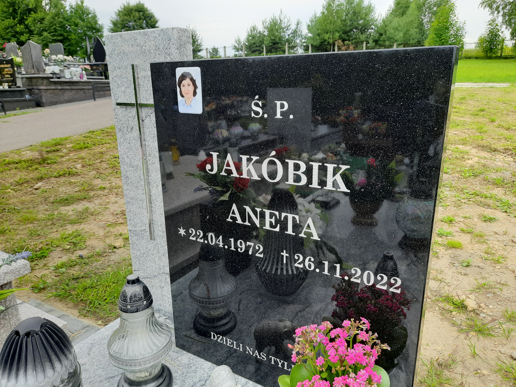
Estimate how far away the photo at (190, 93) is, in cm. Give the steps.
Edge pixels: (188, 67), (190, 113)
True span ~ 10.8 cm
Span in pixels = sqrt((190 - 188)**2 + (113 - 67)**2) = 46 px
Focal length ~ 370 px
Distance from the camera = focal length * true span / span in pixels = 370 * 10.8 / 46 = 86.9 cm
